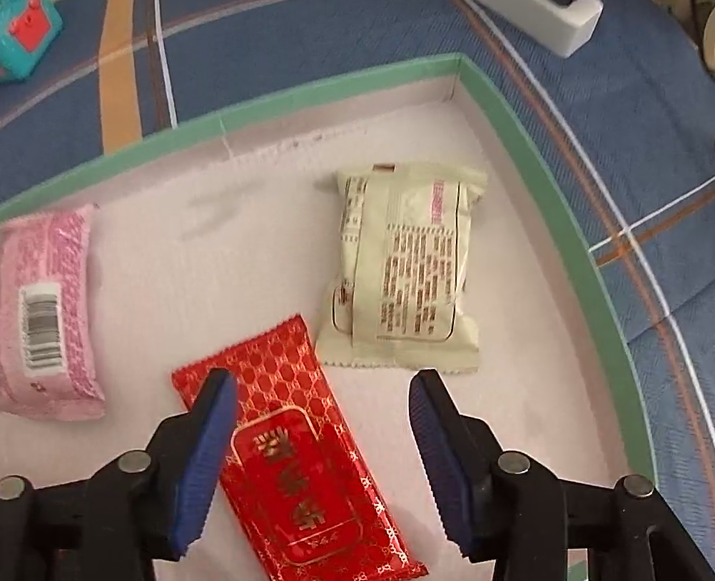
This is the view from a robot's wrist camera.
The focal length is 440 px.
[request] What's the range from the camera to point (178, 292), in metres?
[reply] From where the picture was taken, point (178, 292) is about 0.183 meters away.
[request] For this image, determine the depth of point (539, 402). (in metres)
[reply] In this image, the depth of point (539, 402) is roughly 0.166 meters.
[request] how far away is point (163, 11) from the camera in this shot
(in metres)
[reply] As far as I can tell, point (163, 11) is 0.239 meters from the camera.
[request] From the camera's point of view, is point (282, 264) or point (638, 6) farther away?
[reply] Comparing point (638, 6) with point (282, 264), the object at greater depth is point (638, 6).
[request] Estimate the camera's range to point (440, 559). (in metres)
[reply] As far as I can tell, point (440, 559) is 0.151 meters from the camera.
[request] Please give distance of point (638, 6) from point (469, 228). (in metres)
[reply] Between point (638, 6) and point (469, 228), the distance is 0.278 meters.
